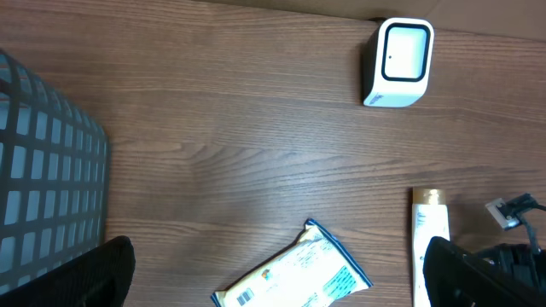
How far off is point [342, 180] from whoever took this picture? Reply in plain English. It's 46.6cm away.
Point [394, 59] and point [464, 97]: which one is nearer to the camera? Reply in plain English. Point [394, 59] is closer to the camera.
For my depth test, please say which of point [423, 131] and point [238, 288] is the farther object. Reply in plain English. Point [423, 131] is more distant.
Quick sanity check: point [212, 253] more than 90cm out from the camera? Nope
